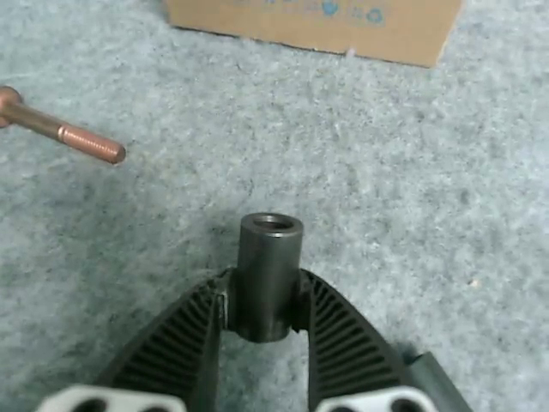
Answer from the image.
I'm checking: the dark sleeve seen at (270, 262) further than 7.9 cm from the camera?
yes

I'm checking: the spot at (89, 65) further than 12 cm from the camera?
yes

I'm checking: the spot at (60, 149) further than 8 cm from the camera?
yes

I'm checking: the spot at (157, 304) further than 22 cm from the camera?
no

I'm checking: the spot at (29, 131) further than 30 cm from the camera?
no

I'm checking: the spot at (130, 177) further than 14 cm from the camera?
yes

